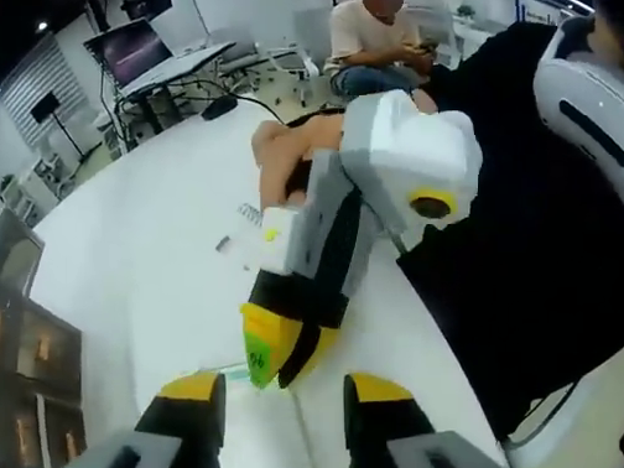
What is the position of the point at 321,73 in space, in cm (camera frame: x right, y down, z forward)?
(7.5, -91.5, 129.0)

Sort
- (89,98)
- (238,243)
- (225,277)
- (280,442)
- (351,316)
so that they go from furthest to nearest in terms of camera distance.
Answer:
1. (89,98)
2. (238,243)
3. (225,277)
4. (351,316)
5. (280,442)

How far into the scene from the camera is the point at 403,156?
0.362 feet

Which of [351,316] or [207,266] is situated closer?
[351,316]

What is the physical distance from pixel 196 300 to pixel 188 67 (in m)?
0.579

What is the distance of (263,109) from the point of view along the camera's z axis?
53.3 centimetres

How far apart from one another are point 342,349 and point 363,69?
1.084 metres

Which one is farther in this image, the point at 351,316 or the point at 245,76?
the point at 245,76

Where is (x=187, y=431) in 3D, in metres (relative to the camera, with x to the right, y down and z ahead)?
(-0.039, 0.065, 0.060)

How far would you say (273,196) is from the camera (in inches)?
5.56

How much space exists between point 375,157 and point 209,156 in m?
0.402

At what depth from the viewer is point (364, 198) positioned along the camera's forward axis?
0.152 meters

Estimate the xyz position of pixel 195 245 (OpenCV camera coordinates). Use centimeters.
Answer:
(-14.6, 1.4, 30.5)

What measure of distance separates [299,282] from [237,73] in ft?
12.394

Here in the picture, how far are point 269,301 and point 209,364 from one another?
0.506 ft

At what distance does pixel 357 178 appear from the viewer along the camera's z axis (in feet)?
0.443

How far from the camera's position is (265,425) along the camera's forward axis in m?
0.169

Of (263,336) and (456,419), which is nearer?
(263,336)

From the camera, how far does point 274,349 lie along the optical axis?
0.103m

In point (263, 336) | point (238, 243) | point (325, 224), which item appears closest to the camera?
point (263, 336)

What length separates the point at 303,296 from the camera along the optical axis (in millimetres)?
123

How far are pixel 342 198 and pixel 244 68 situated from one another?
142.30 inches

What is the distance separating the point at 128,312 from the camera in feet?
0.839
